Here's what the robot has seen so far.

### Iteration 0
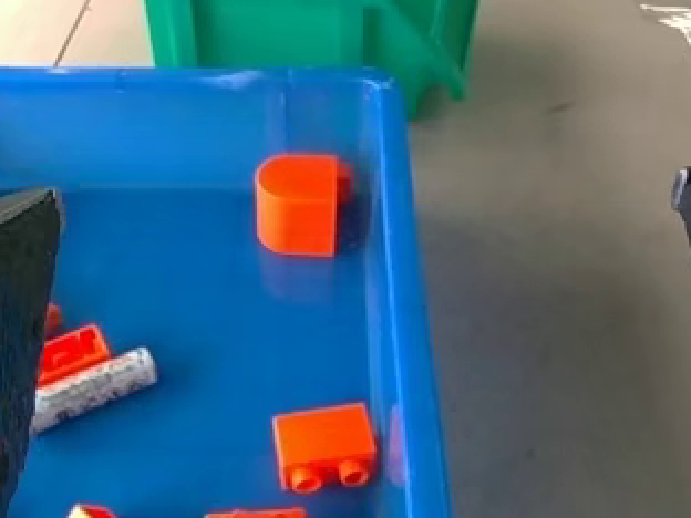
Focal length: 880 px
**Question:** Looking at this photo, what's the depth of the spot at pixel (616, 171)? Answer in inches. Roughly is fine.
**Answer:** 16

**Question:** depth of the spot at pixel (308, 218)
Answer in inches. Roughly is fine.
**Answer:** 13


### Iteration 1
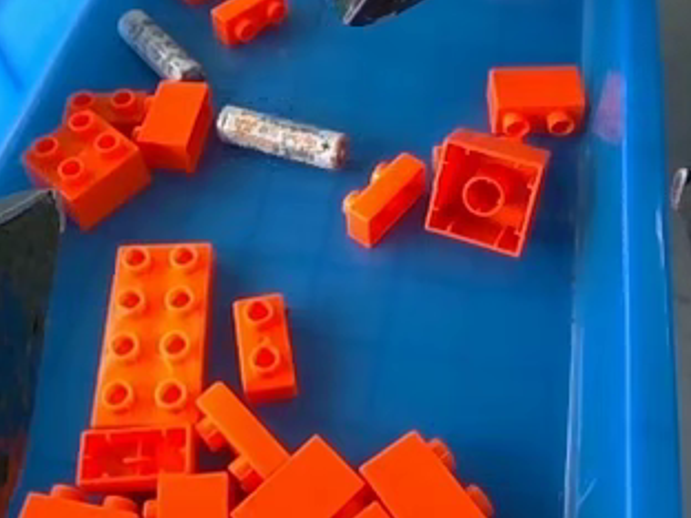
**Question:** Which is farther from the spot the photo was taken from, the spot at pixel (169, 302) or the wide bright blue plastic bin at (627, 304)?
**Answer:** spot at pixel (169, 302)


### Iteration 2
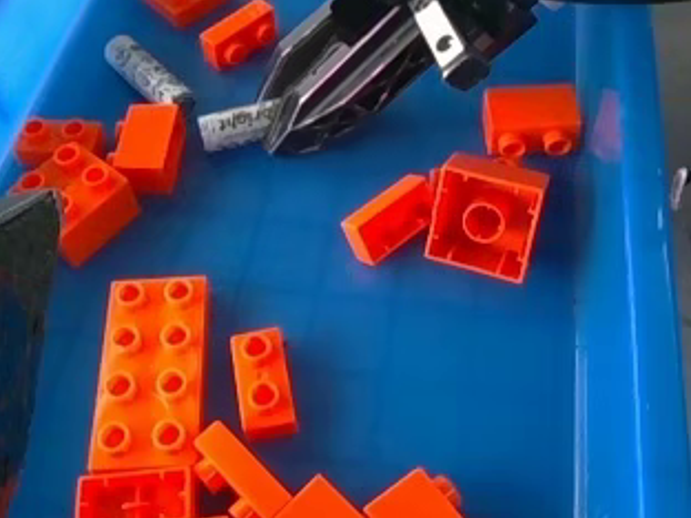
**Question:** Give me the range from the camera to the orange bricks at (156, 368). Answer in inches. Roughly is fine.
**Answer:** 10

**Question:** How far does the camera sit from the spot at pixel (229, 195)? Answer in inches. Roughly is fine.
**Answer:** 12

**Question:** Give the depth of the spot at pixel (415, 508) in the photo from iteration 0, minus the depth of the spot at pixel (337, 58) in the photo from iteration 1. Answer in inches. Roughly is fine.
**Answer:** -5

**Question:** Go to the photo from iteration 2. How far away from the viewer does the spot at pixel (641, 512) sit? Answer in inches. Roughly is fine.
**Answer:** 7

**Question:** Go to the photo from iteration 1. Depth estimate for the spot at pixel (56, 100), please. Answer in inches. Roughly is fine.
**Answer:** 13

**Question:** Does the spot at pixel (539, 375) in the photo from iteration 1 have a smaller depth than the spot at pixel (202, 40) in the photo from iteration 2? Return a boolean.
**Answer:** true

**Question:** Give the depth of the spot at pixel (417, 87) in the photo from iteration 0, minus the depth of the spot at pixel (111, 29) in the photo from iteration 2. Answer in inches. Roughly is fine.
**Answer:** 3

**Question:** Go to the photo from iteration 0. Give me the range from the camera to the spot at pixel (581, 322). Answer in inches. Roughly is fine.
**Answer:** 13

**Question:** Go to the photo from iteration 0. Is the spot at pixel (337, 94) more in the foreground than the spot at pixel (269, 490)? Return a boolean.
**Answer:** false

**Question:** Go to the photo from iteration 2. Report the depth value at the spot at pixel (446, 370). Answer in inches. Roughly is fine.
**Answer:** 10

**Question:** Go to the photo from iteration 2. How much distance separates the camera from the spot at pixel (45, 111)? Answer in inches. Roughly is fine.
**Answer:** 13

